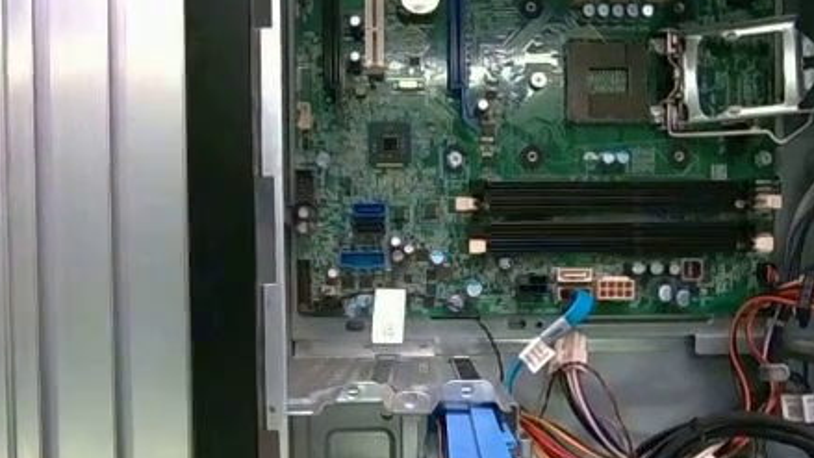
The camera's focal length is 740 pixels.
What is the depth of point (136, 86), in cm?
38.2
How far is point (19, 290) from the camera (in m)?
0.385
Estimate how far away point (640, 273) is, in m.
0.369
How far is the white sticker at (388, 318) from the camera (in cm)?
33.5
